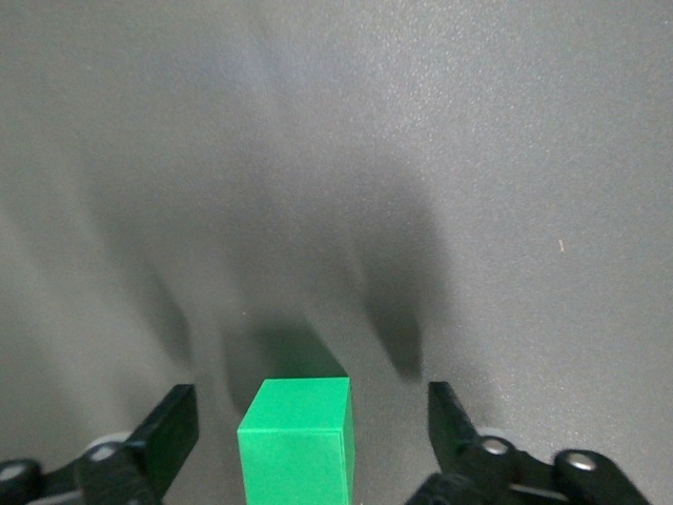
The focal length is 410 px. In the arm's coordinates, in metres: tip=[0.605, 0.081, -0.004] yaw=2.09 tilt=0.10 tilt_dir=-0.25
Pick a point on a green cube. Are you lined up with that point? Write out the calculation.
Green cube: at (297, 440)
Spot straight below the gripper: (314, 411)
Offset right in the image ≈ 0.000 m
Offset up in the image ≈ 0.013 m (measured parallel to the ground, though from here the point appears below the landing spot)
Image right, in the arm's axes = (cos(yaw), sin(yaw)) = (cos(2.09), sin(2.09)) = (-0.496, 0.868)
Image up, in the arm's axes = (-sin(yaw), cos(yaw)) = (-0.868, -0.496)
Move = offset right · image right + offset up · image up = 0.000 · (-0.496, 0.868) + 0.013 · (-0.868, -0.496) = (-0.011, -0.006) m
New position = tip + move = (0.605, 0.081) + (-0.011, -0.006) = (0.594, 0.075) m
Length of the move = √((-0.011)² + (-0.006)²) = 0.013 m
Lined up (within 0.02 m)? 0.013 < 0.02, so yes
